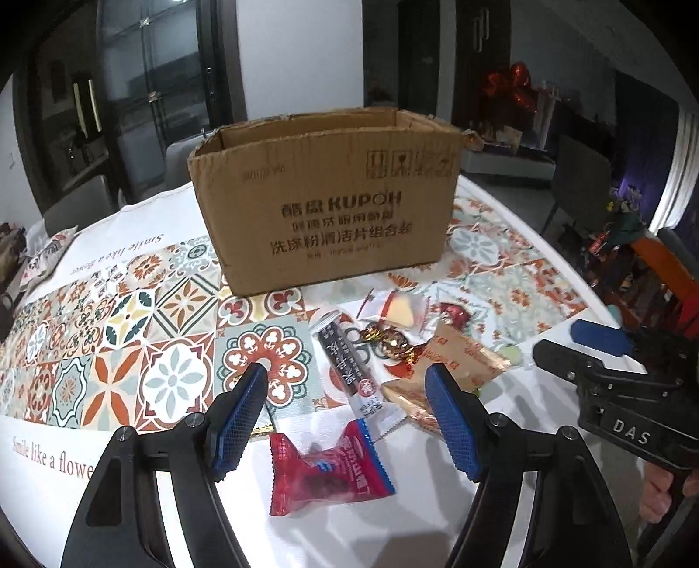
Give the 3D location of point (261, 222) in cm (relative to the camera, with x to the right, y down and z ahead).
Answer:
(-6.9, -6.2, 20.7)

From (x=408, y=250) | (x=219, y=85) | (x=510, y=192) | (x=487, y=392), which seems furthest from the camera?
(x=510, y=192)

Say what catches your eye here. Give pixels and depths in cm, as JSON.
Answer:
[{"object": "tan packet", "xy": [463, 358], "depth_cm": 16.7}, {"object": "long dark snack stick", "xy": [345, 358], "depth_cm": 19.6}, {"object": "gold candy", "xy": [391, 343], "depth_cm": 20.4}, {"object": "brown box", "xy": [326, 201], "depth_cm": 20.8}, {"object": "table", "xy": [175, 219], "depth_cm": 41.2}, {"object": "red snack bag", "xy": [326, 474], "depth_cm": 13.0}]

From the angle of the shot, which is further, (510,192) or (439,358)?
(510,192)

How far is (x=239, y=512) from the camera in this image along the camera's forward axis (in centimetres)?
13.0

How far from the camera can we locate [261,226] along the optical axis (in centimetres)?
20.9

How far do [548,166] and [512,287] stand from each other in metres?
2.94

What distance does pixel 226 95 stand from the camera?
3.161 ft

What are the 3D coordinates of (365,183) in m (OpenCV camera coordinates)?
(0.016, -0.092, 0.203)

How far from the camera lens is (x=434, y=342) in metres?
0.18

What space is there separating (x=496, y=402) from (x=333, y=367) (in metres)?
0.14

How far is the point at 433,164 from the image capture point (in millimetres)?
201

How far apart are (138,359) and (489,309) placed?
1.204 ft

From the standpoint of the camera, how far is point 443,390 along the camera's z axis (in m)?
0.09

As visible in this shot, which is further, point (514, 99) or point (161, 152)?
point (514, 99)

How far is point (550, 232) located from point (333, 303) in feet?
7.13

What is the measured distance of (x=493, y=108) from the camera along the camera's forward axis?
1.80 meters

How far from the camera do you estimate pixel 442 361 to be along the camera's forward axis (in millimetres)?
167
